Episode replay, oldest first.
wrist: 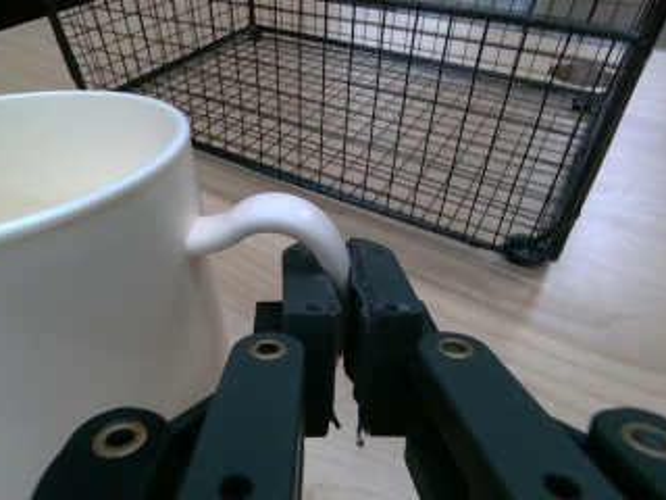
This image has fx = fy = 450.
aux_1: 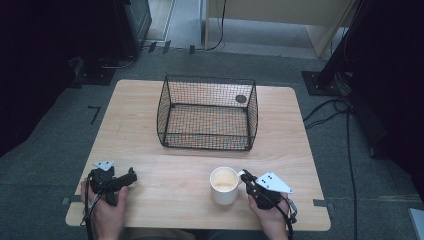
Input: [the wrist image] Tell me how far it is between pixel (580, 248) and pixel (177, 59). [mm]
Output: 344
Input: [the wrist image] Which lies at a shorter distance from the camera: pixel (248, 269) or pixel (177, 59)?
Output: pixel (248, 269)
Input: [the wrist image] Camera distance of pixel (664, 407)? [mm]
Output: 170
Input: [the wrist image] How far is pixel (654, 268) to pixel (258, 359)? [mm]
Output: 223
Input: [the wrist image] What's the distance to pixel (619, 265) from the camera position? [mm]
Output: 222
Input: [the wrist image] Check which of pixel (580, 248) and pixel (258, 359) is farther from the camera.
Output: pixel (580, 248)
